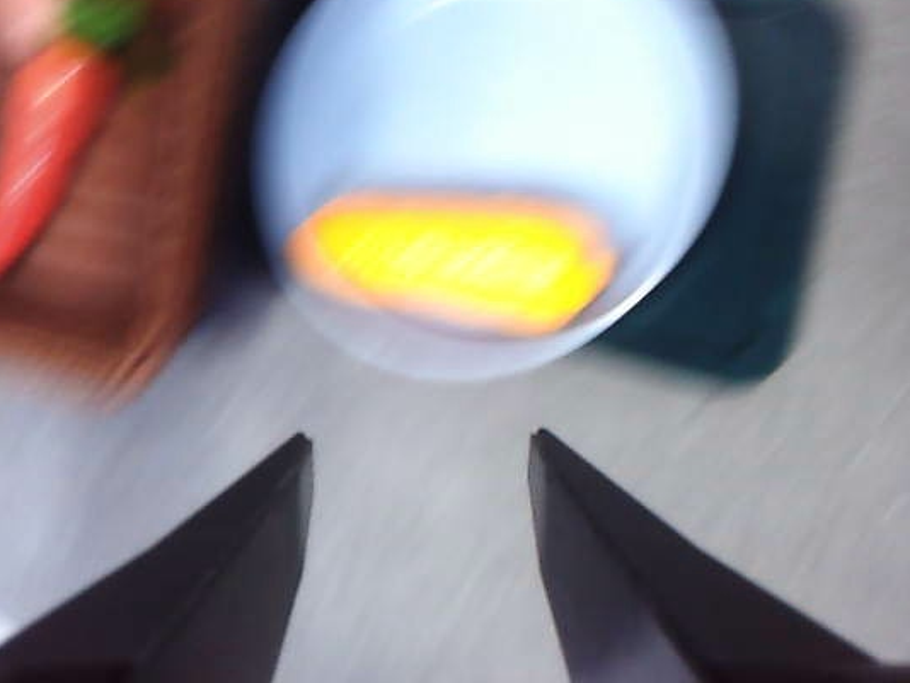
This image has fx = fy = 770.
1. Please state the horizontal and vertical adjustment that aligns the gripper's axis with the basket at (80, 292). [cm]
18.5 left; 9.1 down
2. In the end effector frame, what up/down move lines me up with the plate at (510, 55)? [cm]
3.8 up
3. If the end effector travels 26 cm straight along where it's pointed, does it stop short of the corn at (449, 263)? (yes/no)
No
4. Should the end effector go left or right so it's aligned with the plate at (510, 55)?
right
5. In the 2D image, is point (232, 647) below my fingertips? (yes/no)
Yes
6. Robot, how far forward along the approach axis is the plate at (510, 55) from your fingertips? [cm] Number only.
25.2
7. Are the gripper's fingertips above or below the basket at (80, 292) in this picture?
Below
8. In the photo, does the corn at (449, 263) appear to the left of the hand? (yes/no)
No
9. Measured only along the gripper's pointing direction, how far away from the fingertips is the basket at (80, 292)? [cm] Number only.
28.6
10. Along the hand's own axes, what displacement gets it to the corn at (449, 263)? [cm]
1.1 right; 3.5 down; 18.2 forward
